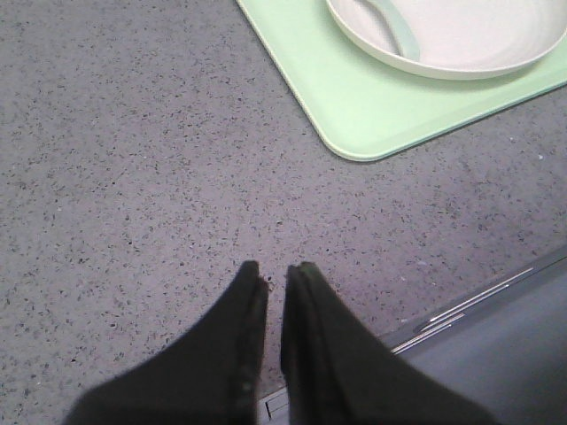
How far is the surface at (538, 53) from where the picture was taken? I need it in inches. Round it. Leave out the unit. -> 14
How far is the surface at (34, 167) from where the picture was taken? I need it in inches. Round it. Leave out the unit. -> 13
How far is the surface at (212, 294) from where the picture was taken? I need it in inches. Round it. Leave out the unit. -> 11
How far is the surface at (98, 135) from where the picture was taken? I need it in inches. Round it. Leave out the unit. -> 14
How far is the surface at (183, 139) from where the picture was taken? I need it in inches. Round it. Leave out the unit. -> 13
